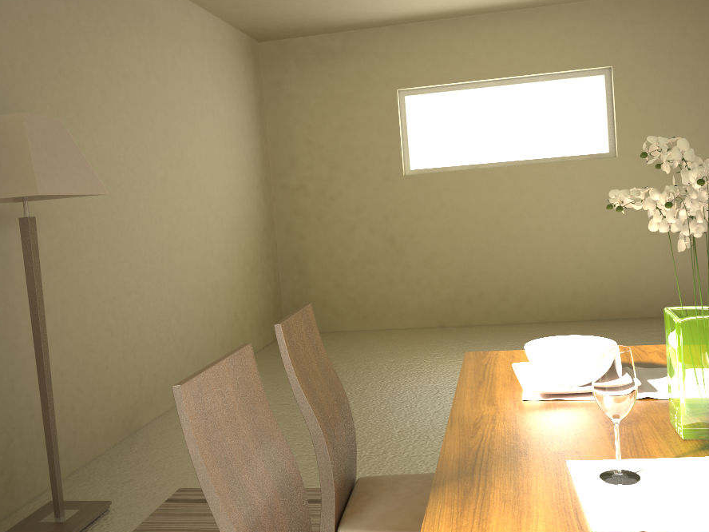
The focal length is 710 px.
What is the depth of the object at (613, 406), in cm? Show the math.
Edge pixels: (621, 351), (633, 484)
Real size ≈ 23.6 cm
Size in pixels = √((633 − 621)² + (484 − 351)²) = 134 px
Distance = focal length × real size ÷ size in pixels = 710 × 23.6 ÷ 134 = 125.0 cm
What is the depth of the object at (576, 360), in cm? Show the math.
Edge pixels: (525, 351), (618, 351)
Real size ≈ 24.3 cm
Size in pixels = 618 − 525 = 93 px
Distance = focal length × real size ÷ size in pixels = 710 × 24.3 ÷ 93 = 185.5 cm
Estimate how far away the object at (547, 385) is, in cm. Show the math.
Edge pixels: (513, 370), (631, 376)
Real size ≈ 30.8 cm
Size in pixels = √((631 − 513)² + (376 − 370)²) = 118 px
Distance = focal length × real size ÷ size in pixels = 710 × 30.8 ÷ 118 = 185.3 cm
